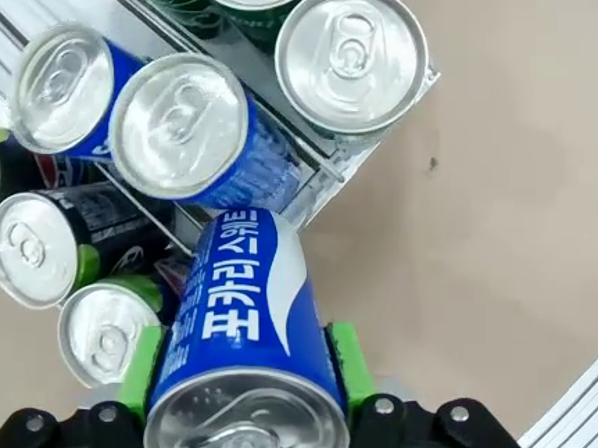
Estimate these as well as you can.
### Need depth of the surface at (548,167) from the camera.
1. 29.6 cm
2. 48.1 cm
1

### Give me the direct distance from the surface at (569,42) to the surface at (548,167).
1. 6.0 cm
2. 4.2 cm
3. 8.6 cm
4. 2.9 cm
3

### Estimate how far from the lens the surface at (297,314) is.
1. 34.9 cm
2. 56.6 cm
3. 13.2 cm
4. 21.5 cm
3

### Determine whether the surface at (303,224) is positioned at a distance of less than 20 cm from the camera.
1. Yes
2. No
2

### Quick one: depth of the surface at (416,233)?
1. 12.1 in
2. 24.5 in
1

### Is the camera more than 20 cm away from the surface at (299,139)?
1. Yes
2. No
1

